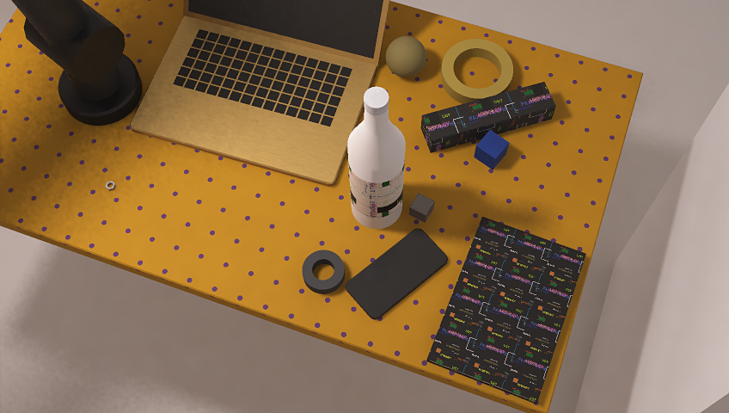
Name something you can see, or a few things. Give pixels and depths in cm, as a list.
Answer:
- book (507, 310): 126.0 cm
- bottle (376, 164): 115.6 cm

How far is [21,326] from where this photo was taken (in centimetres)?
203.6

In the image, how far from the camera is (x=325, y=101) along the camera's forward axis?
1.410 m

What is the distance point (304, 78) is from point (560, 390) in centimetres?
95.4

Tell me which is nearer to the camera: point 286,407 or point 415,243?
point 415,243

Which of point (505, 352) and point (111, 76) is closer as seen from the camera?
point (505, 352)

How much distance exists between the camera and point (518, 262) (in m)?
1.290

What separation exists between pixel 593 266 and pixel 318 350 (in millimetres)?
661

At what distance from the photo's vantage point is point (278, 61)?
1.444 metres

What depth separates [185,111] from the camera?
140.7 centimetres

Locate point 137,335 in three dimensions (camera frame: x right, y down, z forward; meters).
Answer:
(-0.510, 0.290, 2.023)

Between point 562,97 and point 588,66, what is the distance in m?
0.074

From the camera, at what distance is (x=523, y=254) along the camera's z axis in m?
1.296

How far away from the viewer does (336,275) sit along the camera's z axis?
1279 millimetres

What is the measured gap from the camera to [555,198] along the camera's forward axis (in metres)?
1.347

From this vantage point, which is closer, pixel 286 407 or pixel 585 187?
pixel 585 187

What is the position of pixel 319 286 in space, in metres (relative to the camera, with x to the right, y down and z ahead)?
(-0.064, 0.113, 1.272)

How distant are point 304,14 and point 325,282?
44.1 cm
